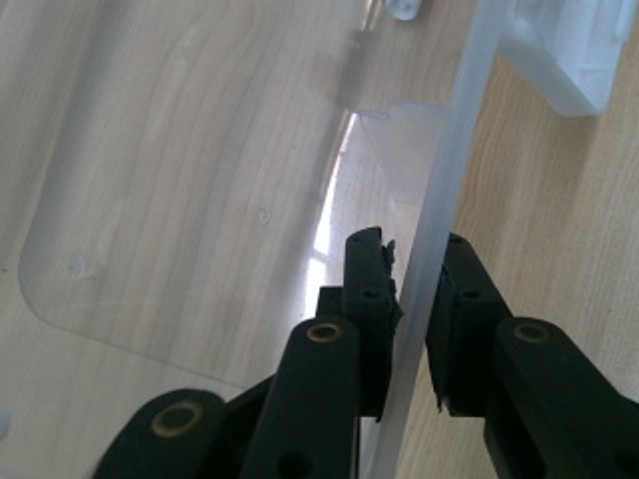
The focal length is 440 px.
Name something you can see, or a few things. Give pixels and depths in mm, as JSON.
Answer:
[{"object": "white latch", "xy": [574, 50], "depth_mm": 107}]

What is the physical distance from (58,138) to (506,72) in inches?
8.09

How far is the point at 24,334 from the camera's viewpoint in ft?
0.676

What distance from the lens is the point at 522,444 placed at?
64 millimetres

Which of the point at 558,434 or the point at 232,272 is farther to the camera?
the point at 232,272

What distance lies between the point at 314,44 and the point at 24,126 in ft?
0.472

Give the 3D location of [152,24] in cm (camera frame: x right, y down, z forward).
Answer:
(-7.9, -10.2, 21.3)

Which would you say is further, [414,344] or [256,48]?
[256,48]

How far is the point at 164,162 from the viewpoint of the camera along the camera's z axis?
0.667 ft

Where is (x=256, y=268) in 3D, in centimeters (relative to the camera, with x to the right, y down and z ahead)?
(-2.6, 1.2, 18.9)

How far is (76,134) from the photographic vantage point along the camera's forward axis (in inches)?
8.41

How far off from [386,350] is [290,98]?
14.5cm

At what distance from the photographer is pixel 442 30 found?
182mm

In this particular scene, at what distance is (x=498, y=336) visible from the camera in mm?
69

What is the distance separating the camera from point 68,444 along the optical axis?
19.7 centimetres

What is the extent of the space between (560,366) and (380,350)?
0.098 ft

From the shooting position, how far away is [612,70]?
116mm

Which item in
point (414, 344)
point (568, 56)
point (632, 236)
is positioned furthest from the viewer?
point (632, 236)
